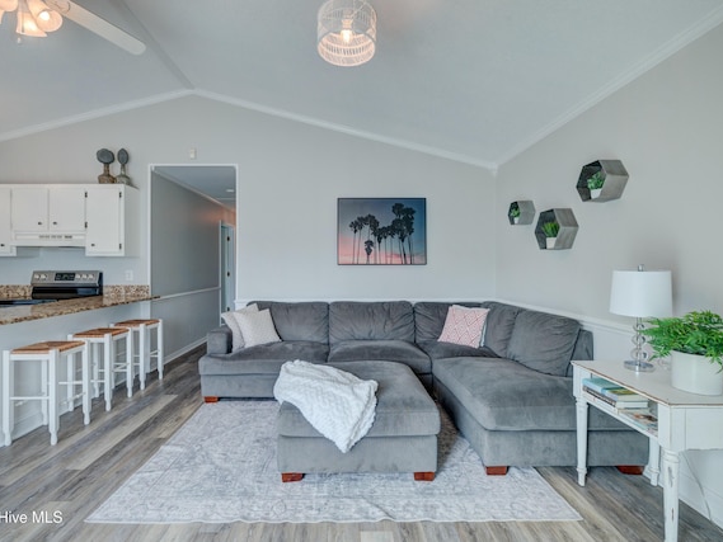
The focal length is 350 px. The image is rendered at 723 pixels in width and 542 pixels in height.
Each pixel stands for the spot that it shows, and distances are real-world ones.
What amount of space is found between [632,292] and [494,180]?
8.82ft

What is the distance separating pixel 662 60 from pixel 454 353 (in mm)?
2464

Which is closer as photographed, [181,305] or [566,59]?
[566,59]

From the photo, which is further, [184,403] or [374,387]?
[184,403]

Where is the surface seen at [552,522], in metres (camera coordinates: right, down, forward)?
(0.93, 1.22, 1.73)

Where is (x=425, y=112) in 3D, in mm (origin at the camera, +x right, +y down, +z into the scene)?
(600, -1511, 3354)

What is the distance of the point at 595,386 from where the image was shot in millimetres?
1885

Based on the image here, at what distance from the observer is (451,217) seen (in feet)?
13.8

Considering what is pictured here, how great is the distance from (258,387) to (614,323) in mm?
2835

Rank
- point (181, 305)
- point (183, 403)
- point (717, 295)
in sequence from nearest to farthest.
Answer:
1. point (717, 295)
2. point (183, 403)
3. point (181, 305)

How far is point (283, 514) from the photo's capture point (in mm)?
1744

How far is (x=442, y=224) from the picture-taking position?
13.8ft

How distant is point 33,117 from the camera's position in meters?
3.81

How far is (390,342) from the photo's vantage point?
142 inches

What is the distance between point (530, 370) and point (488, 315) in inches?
39.3

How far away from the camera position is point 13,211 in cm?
373

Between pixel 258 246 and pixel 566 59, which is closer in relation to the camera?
pixel 566 59

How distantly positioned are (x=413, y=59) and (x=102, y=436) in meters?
3.59

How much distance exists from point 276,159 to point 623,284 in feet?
11.7

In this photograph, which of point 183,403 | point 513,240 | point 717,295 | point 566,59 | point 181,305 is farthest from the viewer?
point 181,305

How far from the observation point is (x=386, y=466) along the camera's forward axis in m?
2.00

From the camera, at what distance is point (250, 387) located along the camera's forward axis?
10.4ft

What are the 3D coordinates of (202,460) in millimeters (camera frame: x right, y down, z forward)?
(-1016, 1207, 2214)
